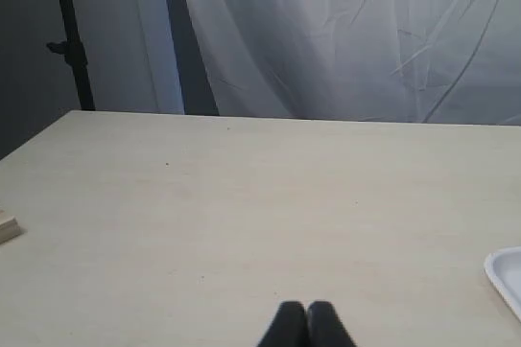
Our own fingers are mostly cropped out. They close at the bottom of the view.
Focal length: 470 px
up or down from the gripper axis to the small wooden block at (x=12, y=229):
down
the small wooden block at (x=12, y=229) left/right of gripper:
left
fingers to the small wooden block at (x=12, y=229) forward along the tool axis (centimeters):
28.9
